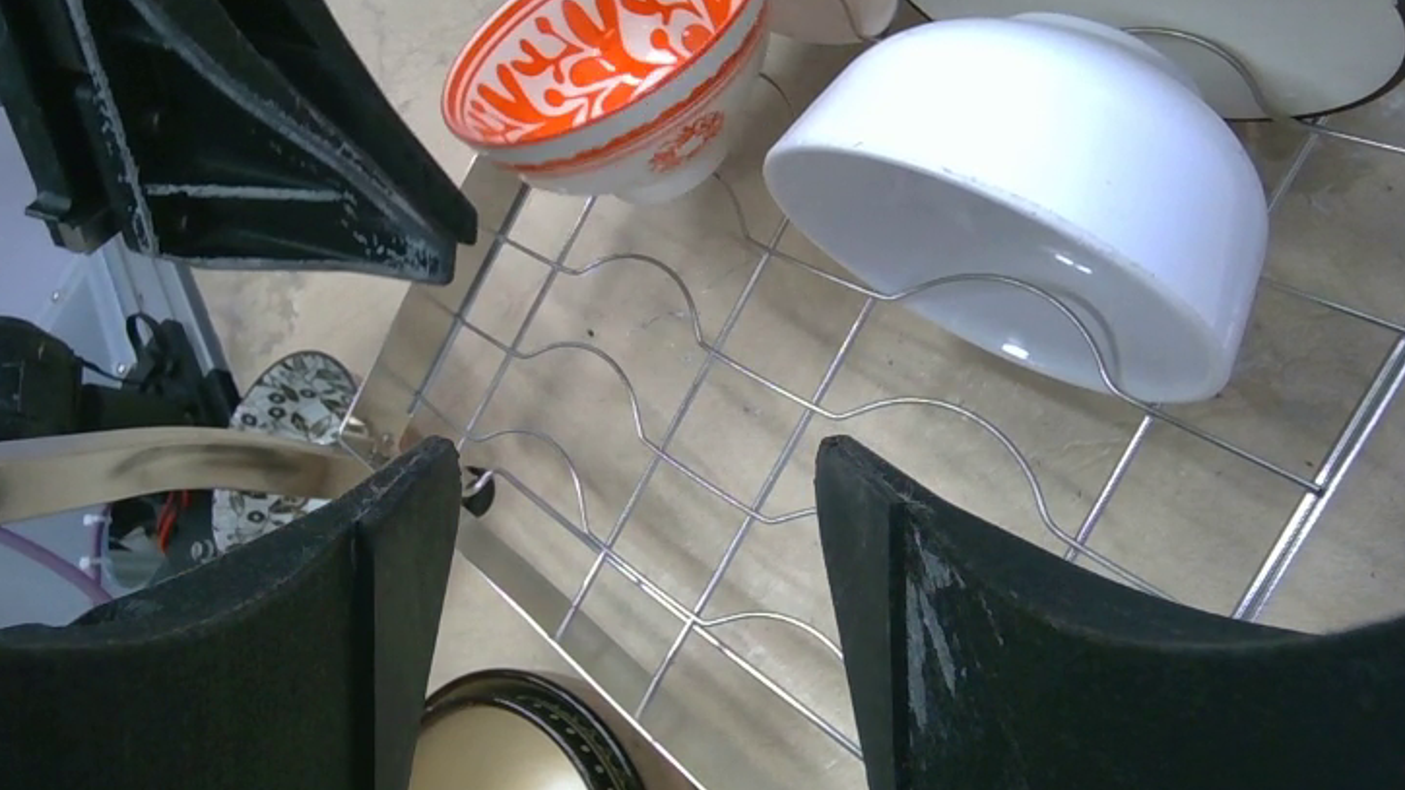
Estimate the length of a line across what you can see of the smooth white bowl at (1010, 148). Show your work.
Real size ≈ 10.4 cm
Edges: (828, 90), (1260, 269)
Size in pixels = sqrt((1260 - 828)^2 + (269 - 90)^2) = 468 px
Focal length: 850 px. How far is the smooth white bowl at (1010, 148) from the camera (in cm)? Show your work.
Distance from the camera = focal length * real size / size in pixels = 850 * 10.4 / 468 = 18.9 cm
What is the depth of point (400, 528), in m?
0.112
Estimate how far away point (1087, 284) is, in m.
0.184
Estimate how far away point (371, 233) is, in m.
0.227
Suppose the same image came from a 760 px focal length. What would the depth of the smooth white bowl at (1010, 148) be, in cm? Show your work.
Distance from the camera = focal length * real size / size in pixels = 760 * 10.4 / 468 = 16.9 cm
